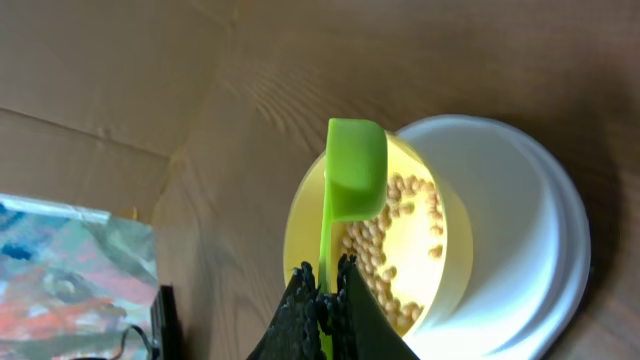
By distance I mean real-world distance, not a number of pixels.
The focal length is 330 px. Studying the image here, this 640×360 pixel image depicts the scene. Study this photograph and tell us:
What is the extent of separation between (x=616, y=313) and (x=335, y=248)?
0.485ft

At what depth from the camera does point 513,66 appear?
0.216m

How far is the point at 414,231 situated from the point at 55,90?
854 millimetres

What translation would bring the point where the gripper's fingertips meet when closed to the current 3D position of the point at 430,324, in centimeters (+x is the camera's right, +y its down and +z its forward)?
(5.3, 3.3, 5.5)

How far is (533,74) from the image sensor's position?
0.204m

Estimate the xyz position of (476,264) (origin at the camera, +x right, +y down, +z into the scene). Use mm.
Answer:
(80, 43, 162)

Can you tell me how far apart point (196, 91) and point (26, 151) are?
0.403 metres

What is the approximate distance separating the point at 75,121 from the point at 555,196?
91.8 centimetres

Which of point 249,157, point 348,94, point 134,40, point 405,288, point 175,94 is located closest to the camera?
point 405,288

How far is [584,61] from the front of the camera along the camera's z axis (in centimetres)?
18.4

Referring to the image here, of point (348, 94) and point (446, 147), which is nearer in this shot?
point (446, 147)

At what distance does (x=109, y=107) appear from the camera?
2.537ft

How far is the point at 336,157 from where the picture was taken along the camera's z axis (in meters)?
0.110

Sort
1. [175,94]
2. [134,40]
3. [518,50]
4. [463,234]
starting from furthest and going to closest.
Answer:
[175,94] > [134,40] > [518,50] > [463,234]

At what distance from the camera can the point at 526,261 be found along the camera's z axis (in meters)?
0.146

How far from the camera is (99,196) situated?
0.846m

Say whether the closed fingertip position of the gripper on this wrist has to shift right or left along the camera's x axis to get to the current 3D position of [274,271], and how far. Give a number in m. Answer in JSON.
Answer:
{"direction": "left", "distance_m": 0.048}

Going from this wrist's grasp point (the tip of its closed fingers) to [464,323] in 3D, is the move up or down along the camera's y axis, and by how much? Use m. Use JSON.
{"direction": "down", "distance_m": 0.037}

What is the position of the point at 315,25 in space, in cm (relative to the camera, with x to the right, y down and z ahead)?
(-0.2, -21.7, 45.9)

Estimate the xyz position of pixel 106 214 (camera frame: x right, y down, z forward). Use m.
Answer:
(-0.570, 0.098, 0.873)

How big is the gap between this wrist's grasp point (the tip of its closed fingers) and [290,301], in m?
0.024

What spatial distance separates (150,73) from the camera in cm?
78.2

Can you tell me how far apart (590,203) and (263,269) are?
316mm

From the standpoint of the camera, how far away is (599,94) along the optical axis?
17.4 centimetres

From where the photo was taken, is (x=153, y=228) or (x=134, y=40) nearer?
(x=134, y=40)

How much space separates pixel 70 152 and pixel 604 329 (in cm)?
96.8

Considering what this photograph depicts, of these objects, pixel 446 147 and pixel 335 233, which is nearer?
pixel 446 147
